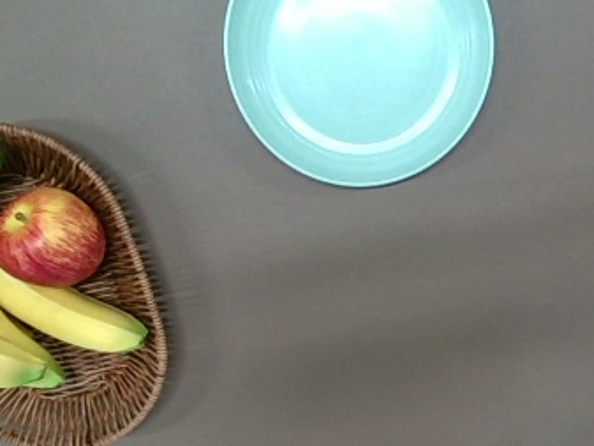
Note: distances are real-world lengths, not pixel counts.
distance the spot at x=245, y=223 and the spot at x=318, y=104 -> Roughly 0.112m.
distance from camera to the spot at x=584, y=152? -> Somewhere near 0.532m.
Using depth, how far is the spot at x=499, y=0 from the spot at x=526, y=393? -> Roughly 0.326m in a straight line.
